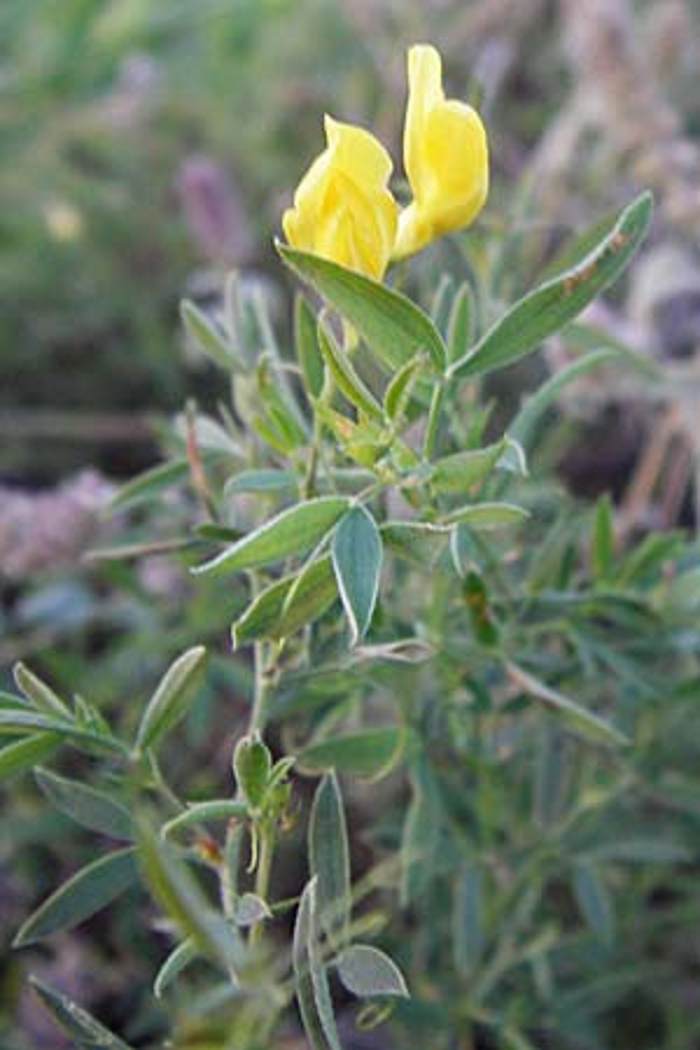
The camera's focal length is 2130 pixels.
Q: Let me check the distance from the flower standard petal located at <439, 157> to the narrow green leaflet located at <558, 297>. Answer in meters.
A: Around 0.015 metres.
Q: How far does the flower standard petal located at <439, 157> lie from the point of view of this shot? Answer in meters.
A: Around 0.166 metres.
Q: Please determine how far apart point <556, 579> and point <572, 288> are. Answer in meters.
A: Around 0.049 metres.
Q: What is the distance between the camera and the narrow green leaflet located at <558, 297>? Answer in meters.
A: Around 0.170 metres.
